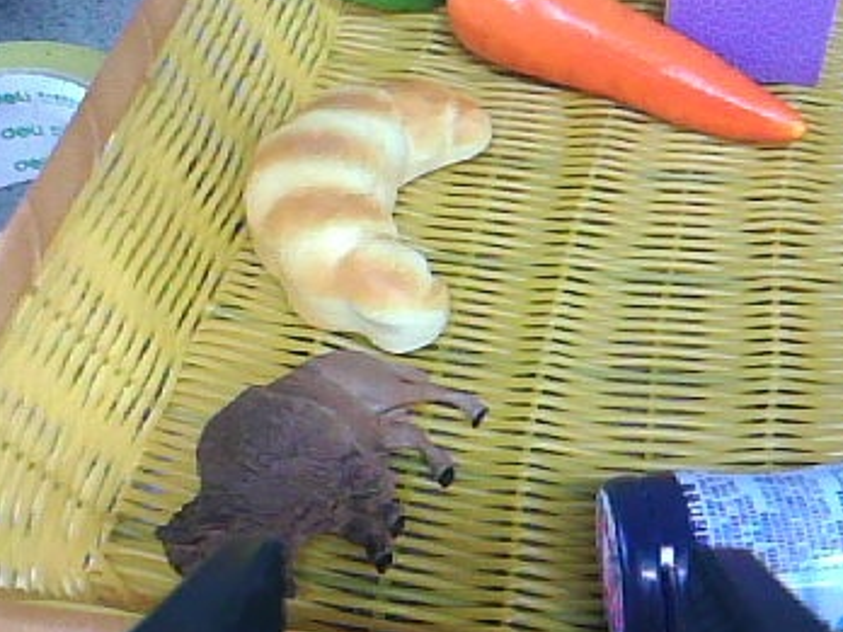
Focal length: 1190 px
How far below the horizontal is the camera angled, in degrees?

approx. 51 degrees

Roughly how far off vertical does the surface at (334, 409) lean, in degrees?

approx. 65 degrees

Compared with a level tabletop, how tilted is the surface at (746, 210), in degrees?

approx. 3 degrees

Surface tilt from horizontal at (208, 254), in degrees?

approx. 67 degrees

